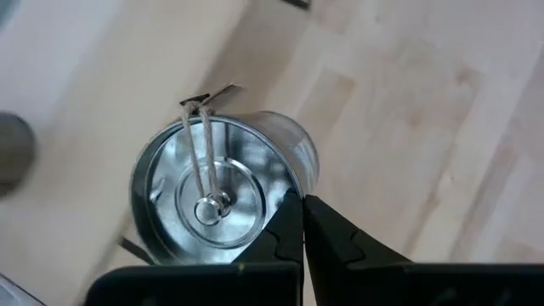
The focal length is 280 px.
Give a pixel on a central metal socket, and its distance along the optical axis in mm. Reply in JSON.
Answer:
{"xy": [212, 206], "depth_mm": 109}

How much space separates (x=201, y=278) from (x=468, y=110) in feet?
1.341

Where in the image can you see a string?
(209, 148)

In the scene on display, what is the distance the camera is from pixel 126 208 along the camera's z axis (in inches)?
8.36

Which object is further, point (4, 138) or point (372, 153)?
point (372, 153)

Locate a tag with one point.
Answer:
[213, 98]

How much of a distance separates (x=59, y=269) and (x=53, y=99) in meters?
0.138

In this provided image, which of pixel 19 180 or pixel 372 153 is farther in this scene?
pixel 372 153

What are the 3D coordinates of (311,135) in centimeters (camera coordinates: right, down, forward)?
(4.8, -2.6, 35.7)

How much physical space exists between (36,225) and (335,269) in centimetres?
25.5

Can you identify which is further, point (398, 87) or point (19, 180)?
point (398, 87)

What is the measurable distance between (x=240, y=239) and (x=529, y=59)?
44.2 centimetres

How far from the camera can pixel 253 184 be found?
110mm

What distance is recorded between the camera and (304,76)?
1.212ft

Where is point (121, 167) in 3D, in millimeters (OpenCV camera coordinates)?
(-122, 9, 217)

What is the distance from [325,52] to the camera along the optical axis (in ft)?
1.221

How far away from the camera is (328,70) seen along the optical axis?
36.8 cm

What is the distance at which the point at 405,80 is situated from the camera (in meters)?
0.358

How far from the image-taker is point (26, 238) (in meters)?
0.215

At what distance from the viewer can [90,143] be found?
222 millimetres
